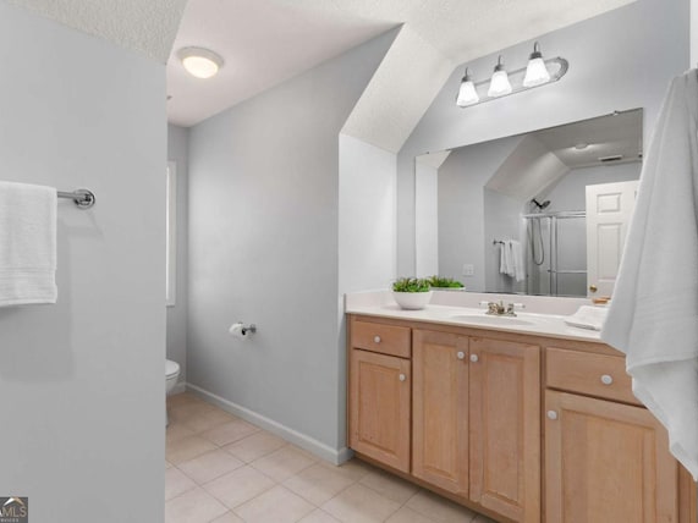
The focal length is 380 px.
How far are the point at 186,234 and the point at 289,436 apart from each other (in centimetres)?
202

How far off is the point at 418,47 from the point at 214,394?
2.94 metres

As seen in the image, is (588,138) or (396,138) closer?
(588,138)

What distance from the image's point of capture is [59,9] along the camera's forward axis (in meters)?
1.05

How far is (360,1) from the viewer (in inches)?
70.1

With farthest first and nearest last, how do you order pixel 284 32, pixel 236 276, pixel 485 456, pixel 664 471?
1. pixel 236 276
2. pixel 284 32
3. pixel 485 456
4. pixel 664 471

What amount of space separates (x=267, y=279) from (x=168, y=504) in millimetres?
1392

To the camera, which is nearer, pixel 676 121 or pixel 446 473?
pixel 676 121

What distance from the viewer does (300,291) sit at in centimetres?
246

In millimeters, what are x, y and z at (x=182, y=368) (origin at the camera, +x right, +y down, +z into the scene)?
(-1521, 978, 3403)

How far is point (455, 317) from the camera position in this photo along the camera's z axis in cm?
202

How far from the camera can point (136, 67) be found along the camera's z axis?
1.23 metres

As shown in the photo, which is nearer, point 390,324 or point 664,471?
point 664,471

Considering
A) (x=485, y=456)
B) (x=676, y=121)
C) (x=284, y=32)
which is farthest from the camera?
(x=284, y=32)

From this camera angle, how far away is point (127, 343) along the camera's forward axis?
121 cm

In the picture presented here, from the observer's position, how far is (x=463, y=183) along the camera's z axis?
8.07ft

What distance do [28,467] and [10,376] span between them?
0.85 feet

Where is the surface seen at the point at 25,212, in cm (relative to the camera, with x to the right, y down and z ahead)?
(-84, -13, 96)

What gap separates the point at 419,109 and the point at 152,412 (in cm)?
225

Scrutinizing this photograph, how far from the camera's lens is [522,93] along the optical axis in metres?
2.15

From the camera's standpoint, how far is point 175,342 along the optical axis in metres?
3.36

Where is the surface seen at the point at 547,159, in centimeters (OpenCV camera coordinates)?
(110, -57, 212)

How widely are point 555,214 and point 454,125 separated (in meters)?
0.83
